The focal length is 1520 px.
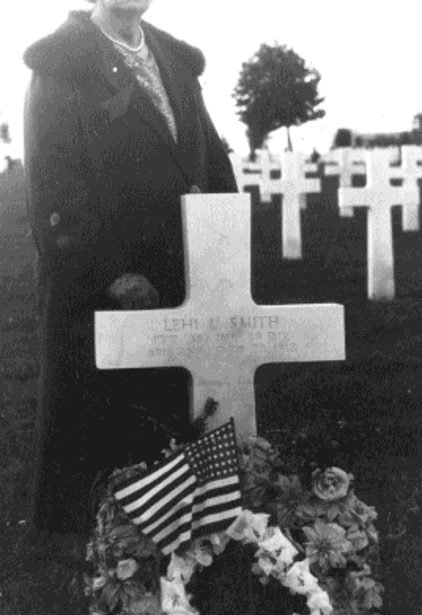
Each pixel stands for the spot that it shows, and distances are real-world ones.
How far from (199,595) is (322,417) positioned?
3.04 meters

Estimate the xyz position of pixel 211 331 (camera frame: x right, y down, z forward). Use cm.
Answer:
(0, 6, 413)

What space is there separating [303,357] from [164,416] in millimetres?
431

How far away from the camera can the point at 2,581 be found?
4.45m

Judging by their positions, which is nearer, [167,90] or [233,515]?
[233,515]

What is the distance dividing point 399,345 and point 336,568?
16.5 feet

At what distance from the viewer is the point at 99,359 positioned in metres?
4.02

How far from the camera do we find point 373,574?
3.83 metres

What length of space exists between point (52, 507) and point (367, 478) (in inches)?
56.8

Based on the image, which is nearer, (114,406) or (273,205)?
(114,406)

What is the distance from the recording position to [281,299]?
10.7m

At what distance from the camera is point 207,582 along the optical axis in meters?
3.67

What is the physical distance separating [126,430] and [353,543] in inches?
33.2

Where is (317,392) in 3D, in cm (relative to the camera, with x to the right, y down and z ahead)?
(51, 40, 727)

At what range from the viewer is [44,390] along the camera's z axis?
4413 millimetres

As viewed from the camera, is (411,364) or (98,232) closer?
(98,232)

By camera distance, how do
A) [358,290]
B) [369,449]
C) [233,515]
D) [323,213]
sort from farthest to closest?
[323,213], [358,290], [369,449], [233,515]

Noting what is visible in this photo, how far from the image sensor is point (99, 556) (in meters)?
3.71

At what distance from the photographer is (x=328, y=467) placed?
3.82m

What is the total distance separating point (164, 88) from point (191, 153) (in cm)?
20

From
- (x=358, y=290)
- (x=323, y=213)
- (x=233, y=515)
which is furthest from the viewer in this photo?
(x=323, y=213)

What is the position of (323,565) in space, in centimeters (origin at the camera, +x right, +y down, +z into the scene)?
(27, 62, 370)

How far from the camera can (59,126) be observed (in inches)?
164
